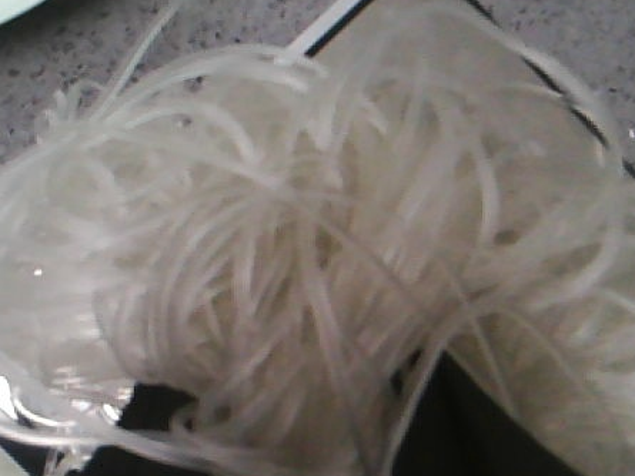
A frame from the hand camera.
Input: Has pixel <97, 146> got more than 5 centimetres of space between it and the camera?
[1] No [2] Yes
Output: 2
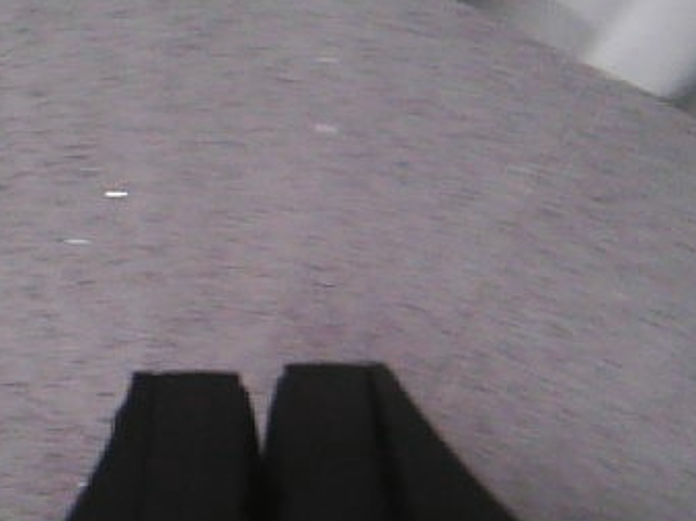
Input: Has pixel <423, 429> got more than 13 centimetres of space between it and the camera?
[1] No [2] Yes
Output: 1
